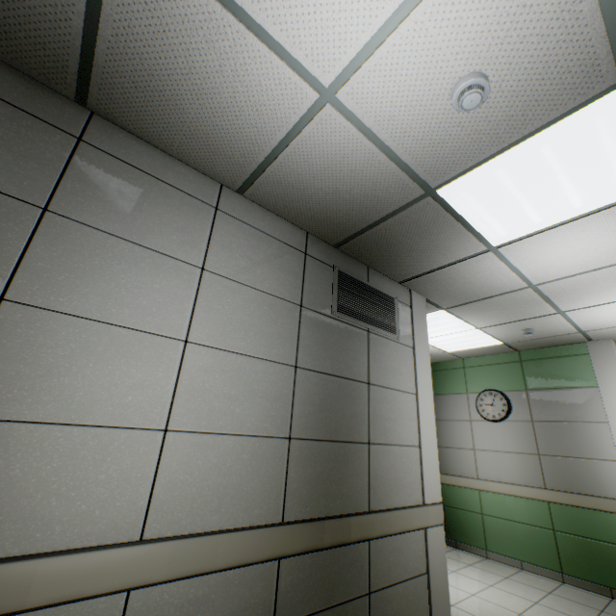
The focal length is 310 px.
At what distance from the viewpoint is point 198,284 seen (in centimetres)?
195

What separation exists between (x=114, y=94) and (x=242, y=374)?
5.72 feet

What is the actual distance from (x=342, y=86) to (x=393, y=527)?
3.03 metres

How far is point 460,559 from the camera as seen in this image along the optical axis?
4.85m

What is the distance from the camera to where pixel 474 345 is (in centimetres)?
537

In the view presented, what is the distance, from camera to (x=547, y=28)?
129 cm

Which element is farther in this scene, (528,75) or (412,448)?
(412,448)

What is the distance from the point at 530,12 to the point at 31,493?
111 inches

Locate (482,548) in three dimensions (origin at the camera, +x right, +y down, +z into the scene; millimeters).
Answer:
(2889, 3972, 5094)

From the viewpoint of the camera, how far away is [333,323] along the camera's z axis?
2645 millimetres

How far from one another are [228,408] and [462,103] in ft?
6.79

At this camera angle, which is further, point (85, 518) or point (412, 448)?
point (412, 448)

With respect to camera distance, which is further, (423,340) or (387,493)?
(423,340)

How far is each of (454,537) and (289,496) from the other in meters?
5.25

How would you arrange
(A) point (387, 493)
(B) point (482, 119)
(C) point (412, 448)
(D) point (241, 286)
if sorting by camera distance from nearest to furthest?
(B) point (482, 119)
(D) point (241, 286)
(A) point (387, 493)
(C) point (412, 448)

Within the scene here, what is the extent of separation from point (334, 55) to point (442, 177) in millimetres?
1032

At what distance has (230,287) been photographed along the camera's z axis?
2.09 m

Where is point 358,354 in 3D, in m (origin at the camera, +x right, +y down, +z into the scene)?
(0.45, 0.42, 2.75)

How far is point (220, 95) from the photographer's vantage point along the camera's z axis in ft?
5.40

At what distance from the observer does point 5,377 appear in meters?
1.29

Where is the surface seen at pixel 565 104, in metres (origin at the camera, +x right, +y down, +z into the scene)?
(1.31, -1.04, 1.57)

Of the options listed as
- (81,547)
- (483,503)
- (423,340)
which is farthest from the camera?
(483,503)

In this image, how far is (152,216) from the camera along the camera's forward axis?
187 cm
